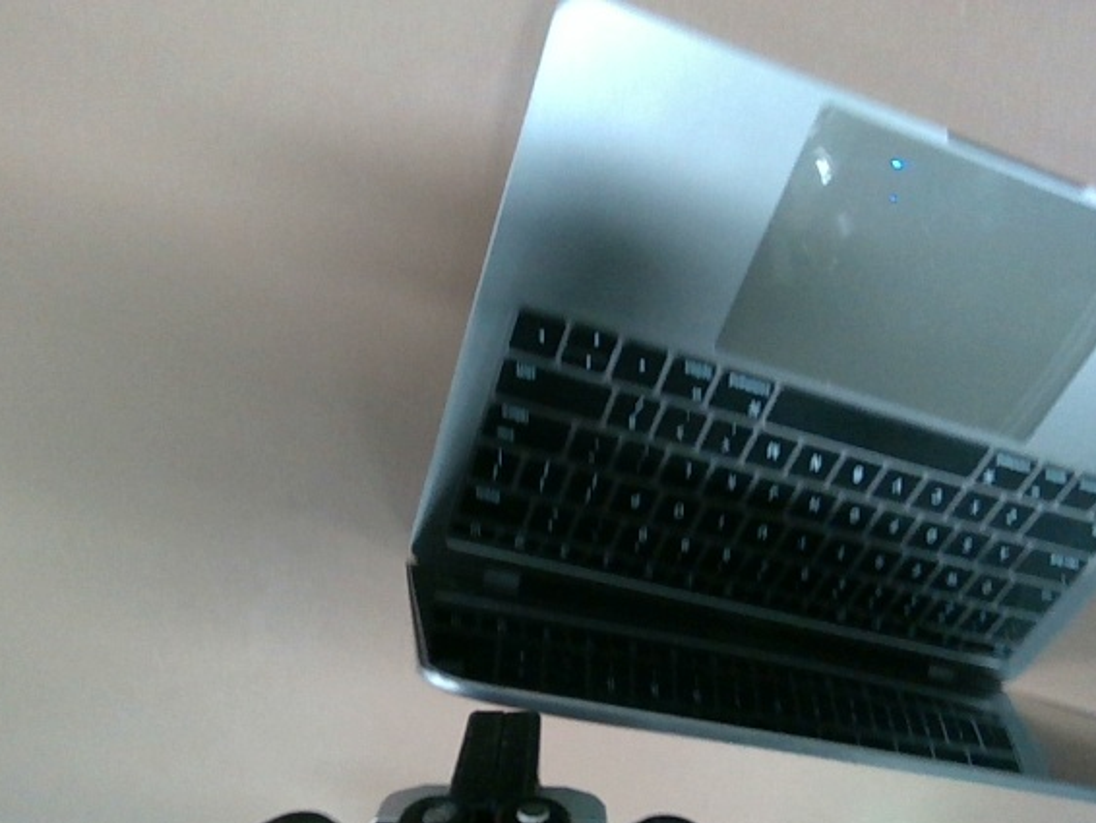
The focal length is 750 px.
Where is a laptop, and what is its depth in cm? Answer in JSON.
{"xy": [800, 444], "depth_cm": 28.9}
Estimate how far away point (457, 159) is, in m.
0.23
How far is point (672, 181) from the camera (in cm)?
23.4
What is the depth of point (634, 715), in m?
0.27
